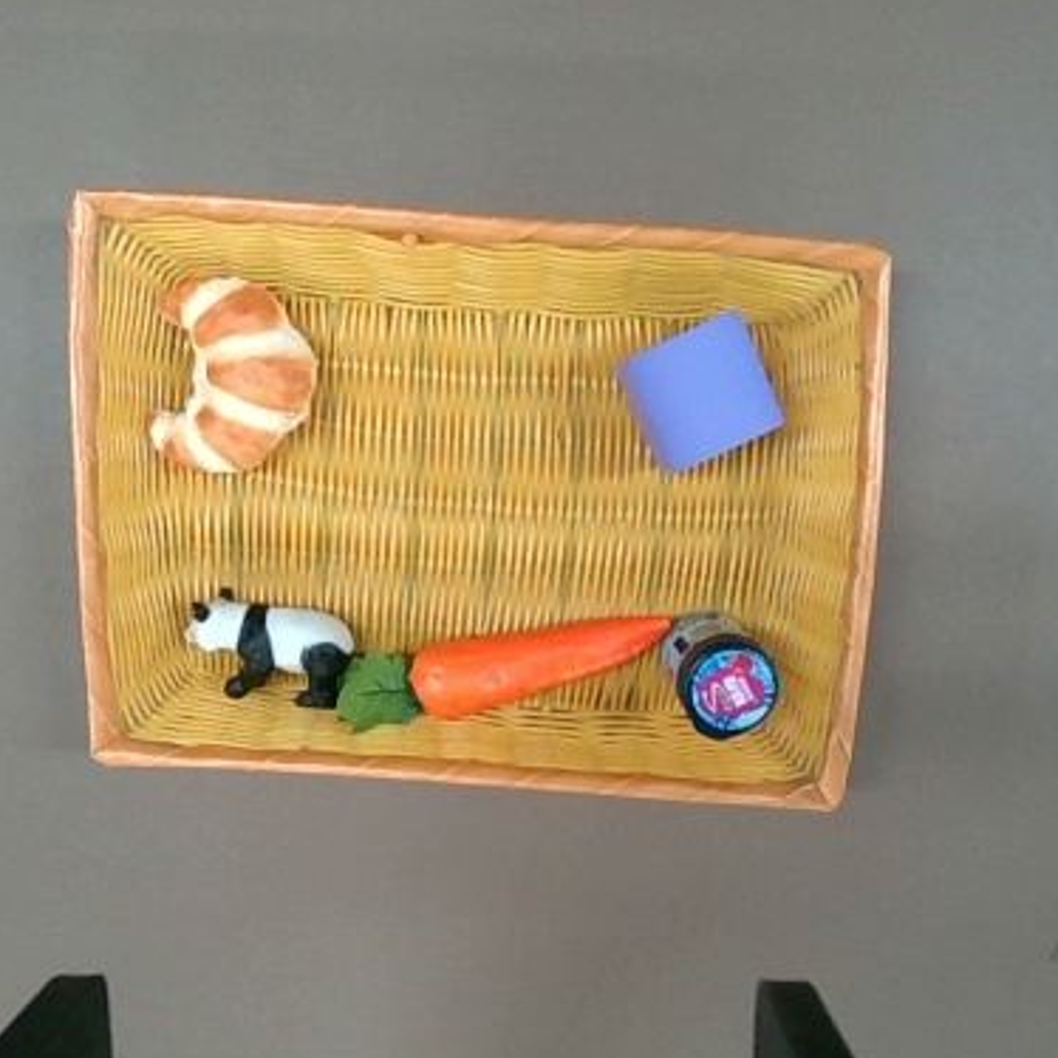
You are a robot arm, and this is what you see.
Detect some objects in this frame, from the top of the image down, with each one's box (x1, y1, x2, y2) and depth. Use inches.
1. yellow wicker basket: [71, 192, 888, 809], 23.7 in
2. brown croissant: [150, 277, 317, 472], 21.6 in
3. panda figurine: [187, 588, 354, 707], 23.1 in
4. orange carrot: [410, 617, 673, 719], 23.3 in

